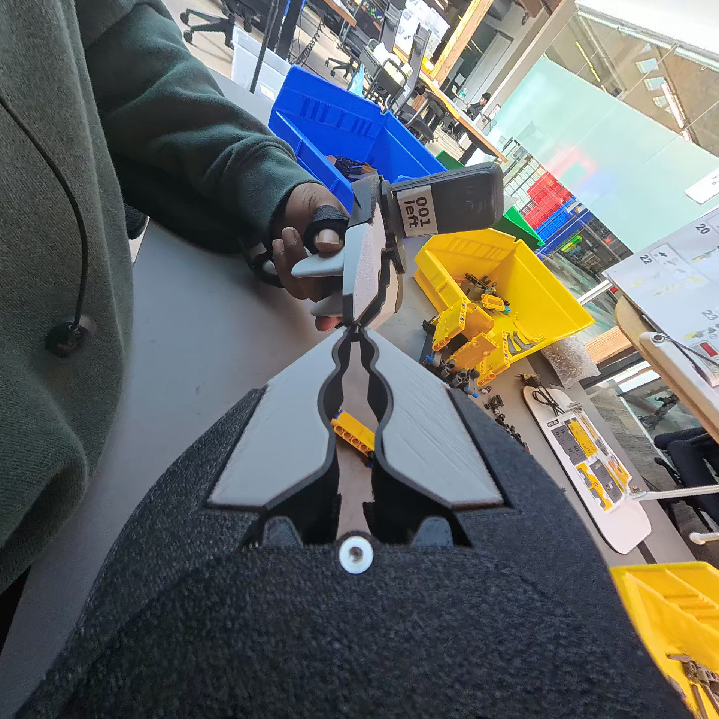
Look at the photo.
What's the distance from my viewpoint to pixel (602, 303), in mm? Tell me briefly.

From the viewpoint of this photo, pixel (602, 303) is 4780 mm away.

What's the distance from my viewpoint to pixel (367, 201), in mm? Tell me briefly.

From the viewpoint of this photo, pixel (367, 201) is 186 mm away.

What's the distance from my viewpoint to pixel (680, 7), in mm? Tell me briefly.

From the viewpoint of this photo, pixel (680, 7) is 3379 mm away.

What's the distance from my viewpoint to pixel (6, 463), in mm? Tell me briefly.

From the viewpoint of this photo, pixel (6, 463) is 98 mm away.

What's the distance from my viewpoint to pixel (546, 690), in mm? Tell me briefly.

From the viewpoint of this photo, pixel (546, 690) is 38 mm away.

